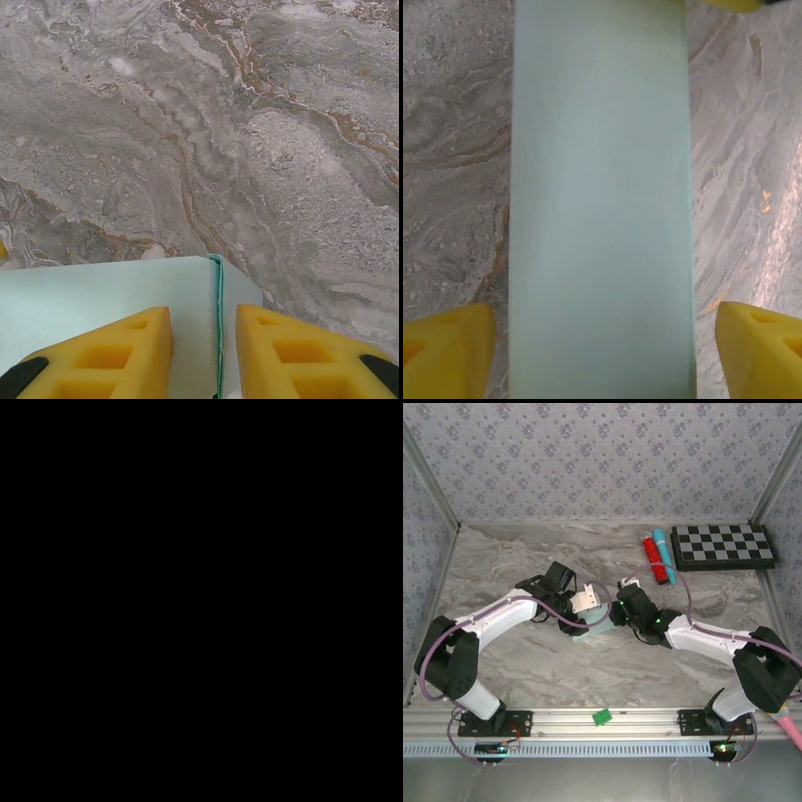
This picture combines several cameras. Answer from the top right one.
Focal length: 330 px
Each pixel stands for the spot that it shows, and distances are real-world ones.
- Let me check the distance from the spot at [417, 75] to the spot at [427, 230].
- 9.0 centimeters
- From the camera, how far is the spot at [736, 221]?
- 17.4 centimeters
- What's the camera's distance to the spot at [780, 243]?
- 17.2 centimeters
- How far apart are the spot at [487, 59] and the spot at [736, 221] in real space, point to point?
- 16.5 centimeters
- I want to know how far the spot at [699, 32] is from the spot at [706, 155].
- 6.9 centimeters
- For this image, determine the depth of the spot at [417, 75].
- 18.5 centimeters
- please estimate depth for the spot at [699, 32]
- 18.1 centimeters
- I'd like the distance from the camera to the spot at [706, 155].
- 17.6 centimeters
